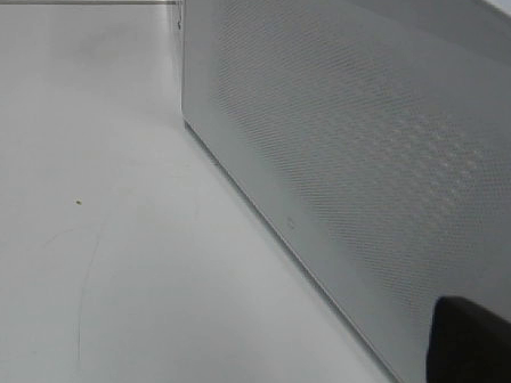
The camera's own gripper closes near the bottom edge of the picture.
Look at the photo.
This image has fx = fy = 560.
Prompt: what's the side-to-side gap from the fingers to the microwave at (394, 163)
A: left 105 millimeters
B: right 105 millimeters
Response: B

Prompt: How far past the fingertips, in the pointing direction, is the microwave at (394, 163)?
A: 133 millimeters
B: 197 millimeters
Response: B

